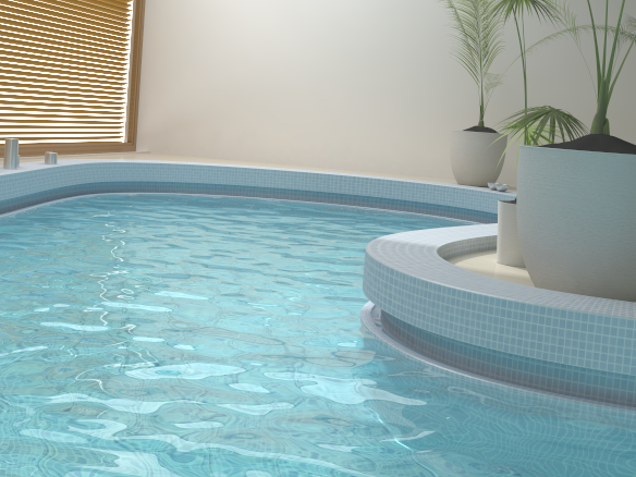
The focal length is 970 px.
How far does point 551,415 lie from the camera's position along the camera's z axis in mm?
3452

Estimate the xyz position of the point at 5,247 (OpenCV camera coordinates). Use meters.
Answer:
(-1.96, 0.06, 5.96)

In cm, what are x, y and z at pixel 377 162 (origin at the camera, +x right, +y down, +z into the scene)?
(78, -101, 1289)

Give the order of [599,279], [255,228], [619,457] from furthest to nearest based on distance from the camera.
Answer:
[255,228] > [599,279] > [619,457]

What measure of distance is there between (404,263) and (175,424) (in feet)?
5.60

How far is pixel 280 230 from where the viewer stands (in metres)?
7.99

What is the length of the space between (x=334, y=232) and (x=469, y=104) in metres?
5.04

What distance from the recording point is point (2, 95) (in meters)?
10.5

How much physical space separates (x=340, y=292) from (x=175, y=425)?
253cm

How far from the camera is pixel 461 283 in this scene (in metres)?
3.96

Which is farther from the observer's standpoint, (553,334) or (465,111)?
(465,111)

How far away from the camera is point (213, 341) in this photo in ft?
13.3

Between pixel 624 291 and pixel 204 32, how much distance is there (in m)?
10.0

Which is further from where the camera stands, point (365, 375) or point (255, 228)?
point (255, 228)

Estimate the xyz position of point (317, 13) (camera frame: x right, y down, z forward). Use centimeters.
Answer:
(0, -302, 1286)

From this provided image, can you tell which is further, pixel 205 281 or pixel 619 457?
pixel 205 281

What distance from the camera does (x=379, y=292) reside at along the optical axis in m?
4.39

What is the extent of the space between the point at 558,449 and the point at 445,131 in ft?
32.2

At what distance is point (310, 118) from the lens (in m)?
13.0

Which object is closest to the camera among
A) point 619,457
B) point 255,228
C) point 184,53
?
point 619,457

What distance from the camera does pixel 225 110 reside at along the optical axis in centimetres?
1330

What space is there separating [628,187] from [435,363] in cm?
105

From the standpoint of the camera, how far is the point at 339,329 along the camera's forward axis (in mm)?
4492
